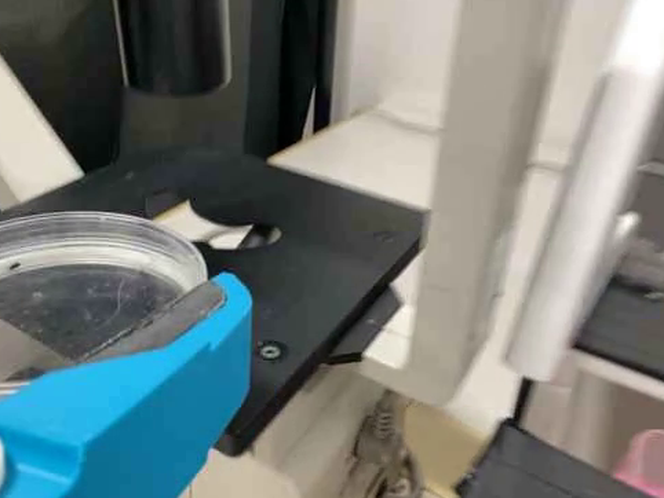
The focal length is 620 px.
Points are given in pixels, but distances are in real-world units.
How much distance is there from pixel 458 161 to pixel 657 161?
0.374 meters

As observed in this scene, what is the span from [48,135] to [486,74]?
27.3cm

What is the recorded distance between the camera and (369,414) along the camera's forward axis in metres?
0.323

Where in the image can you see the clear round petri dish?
(149, 246)

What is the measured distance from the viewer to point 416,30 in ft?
3.493

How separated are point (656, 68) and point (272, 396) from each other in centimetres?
17.6

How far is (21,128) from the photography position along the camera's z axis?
13.59 inches

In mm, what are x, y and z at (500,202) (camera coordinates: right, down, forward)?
(55, -15, 206)

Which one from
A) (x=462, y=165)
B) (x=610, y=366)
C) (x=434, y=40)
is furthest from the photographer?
(x=434, y=40)

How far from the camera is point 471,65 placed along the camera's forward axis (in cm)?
18.6

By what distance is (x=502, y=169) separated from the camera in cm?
19.7

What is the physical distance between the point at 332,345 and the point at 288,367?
29 millimetres

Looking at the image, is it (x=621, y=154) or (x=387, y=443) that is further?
(x=387, y=443)

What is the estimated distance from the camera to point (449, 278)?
22.4cm

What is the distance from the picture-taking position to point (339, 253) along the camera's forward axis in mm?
308

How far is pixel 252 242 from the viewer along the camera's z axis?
0.318 m

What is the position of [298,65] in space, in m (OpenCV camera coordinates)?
(-0.064, -0.347, 1.160)

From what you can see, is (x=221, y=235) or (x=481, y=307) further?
(x=221, y=235)
